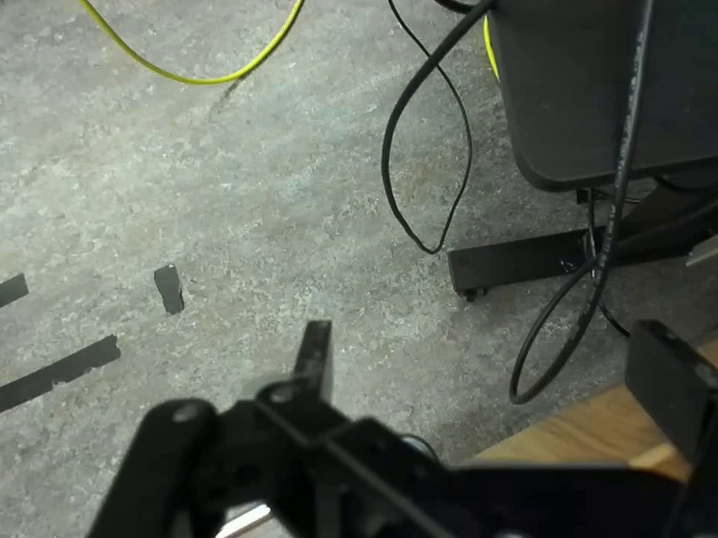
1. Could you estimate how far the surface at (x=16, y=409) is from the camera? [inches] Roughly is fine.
43 in.
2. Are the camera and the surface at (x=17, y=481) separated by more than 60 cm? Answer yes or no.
Yes.
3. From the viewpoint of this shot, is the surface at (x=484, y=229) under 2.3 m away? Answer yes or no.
Yes.
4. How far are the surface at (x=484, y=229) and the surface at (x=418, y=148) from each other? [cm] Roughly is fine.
20 cm.
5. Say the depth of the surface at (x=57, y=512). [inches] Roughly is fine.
41 in.
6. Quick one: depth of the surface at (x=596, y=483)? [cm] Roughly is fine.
9 cm.
